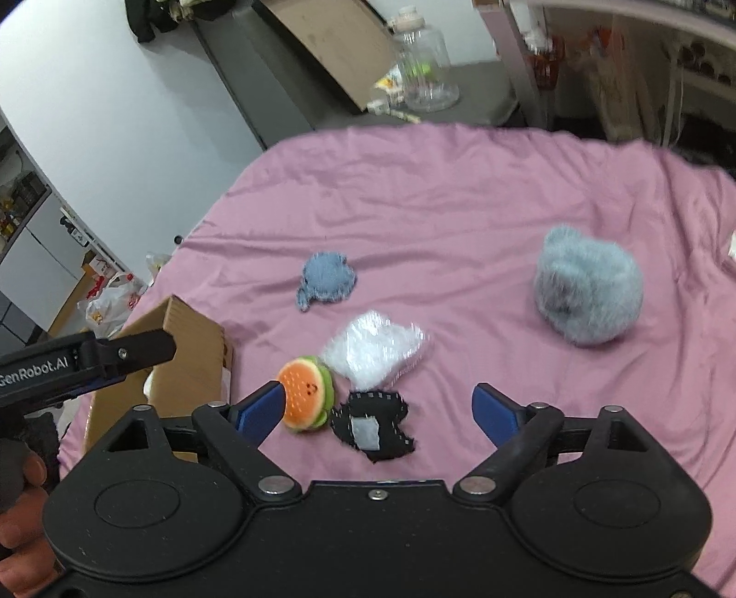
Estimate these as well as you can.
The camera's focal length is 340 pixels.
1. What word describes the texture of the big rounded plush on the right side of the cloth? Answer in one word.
Fluffy
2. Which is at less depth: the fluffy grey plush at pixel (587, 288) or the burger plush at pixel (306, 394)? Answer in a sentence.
Measured from the camera, the closer of the fluffy grey plush at pixel (587, 288) and the burger plush at pixel (306, 394) is the fluffy grey plush.
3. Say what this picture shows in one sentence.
A black gripper is held over a pink cloth scattered with small soft toys, a clear plastic packet and a cardboard box.
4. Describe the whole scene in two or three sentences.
A pink cloth is spread over a surface, with several soft toys, a clear plastic packet and an open cardboard box on it. A black gripper with blue pads reaches in from the bottom, and part of a hand shows at the lower left. Behind the cloth are a clear jar, a flat brown panel and other household clutter.
